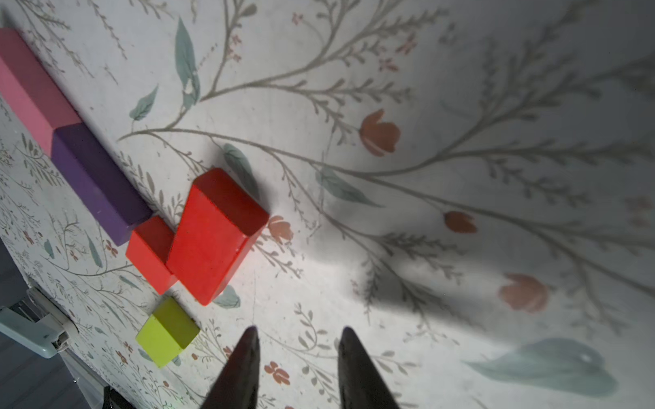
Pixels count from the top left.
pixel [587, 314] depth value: 77 millimetres
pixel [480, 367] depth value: 98 millimetres
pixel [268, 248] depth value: 116 millimetres
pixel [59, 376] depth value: 504 millimetres
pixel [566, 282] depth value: 75 millimetres
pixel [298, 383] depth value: 152 millimetres
